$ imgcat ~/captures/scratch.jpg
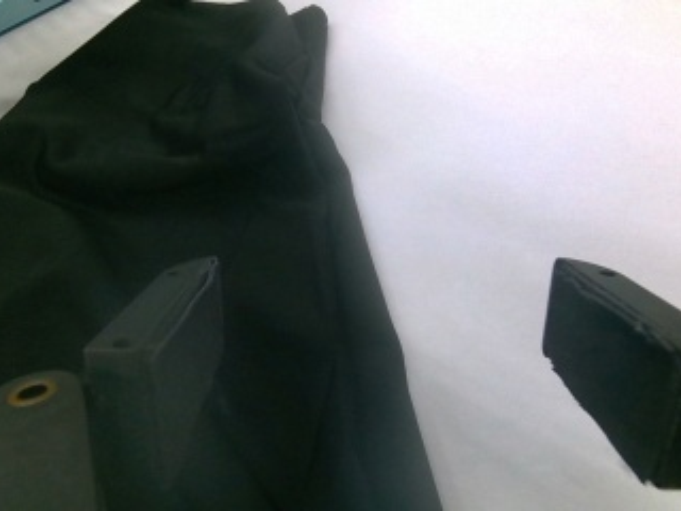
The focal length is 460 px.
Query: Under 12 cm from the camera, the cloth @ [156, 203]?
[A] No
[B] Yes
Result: A
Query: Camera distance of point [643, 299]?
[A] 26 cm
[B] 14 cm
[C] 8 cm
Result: C
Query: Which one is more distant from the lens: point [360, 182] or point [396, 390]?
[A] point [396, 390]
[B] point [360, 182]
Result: B
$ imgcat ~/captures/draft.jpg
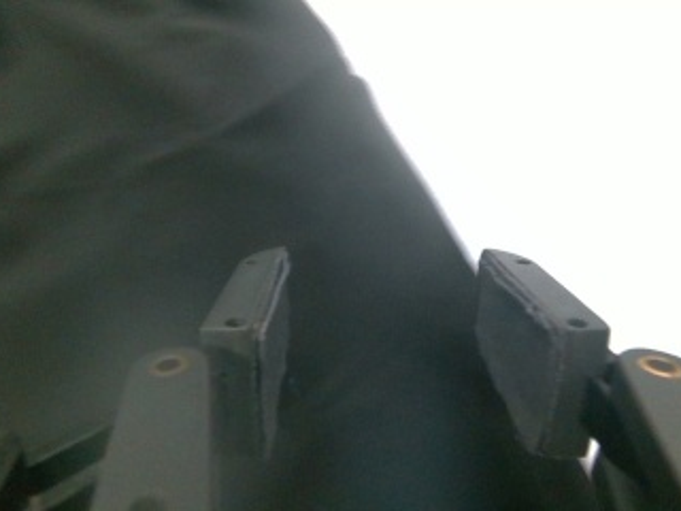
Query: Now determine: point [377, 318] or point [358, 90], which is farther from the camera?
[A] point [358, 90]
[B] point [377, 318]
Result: A
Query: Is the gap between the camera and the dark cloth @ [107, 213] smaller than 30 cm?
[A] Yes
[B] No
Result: A
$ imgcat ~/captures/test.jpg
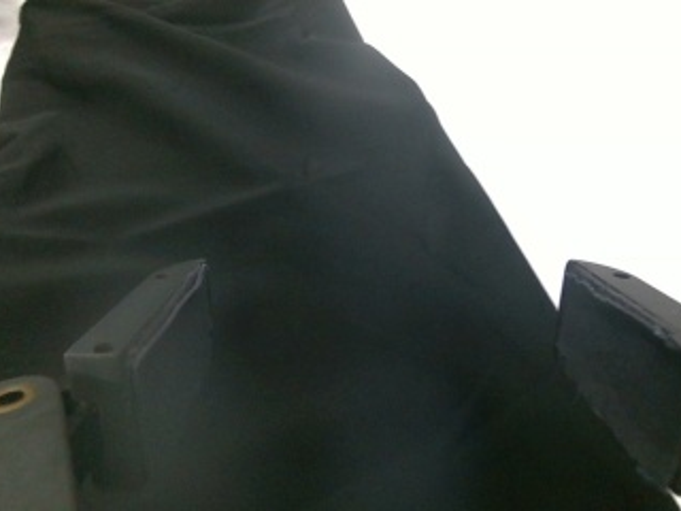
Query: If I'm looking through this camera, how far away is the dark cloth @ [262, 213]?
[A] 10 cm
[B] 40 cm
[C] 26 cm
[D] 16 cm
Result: D
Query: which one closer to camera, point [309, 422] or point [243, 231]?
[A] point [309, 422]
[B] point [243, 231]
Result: A
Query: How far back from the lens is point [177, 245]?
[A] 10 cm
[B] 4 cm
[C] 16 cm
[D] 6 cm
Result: C
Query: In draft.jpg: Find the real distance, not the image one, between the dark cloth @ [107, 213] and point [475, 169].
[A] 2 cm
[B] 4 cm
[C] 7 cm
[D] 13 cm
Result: D
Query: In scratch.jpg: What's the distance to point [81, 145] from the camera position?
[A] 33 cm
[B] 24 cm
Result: B
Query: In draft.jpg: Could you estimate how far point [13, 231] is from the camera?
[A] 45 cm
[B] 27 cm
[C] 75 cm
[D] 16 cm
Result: D
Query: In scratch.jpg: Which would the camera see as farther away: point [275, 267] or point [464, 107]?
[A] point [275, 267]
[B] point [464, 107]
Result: B
